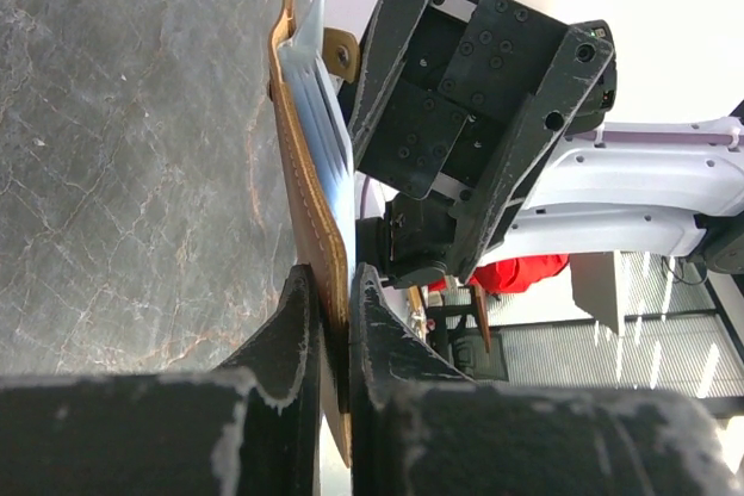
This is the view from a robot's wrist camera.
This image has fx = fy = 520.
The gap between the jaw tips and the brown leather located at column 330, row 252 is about 4.0 centimetres.
